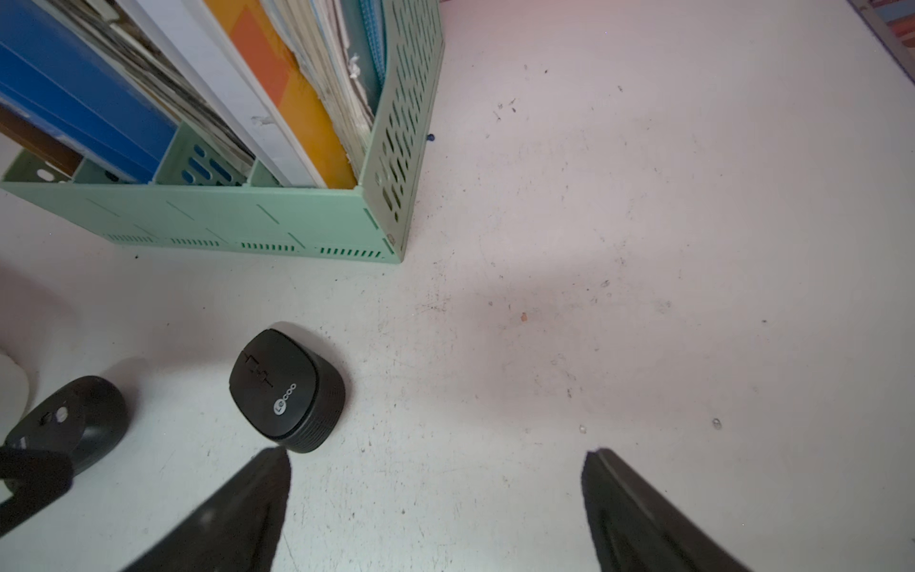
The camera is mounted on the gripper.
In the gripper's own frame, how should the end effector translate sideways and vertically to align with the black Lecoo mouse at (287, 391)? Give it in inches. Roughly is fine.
In the end effector's frame, pointing the fingers straight at the black Lecoo mouse at (287, 391) calls for a shift of 4 inches left and 3 inches down.

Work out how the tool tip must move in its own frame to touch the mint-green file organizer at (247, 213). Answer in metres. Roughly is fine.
Go 0.15 metres left, 0.03 metres up and 0.17 metres forward.

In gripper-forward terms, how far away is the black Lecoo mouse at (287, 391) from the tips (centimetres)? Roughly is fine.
Roughly 10 centimetres ahead of the tips.

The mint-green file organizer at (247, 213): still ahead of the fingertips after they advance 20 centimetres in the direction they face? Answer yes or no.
no

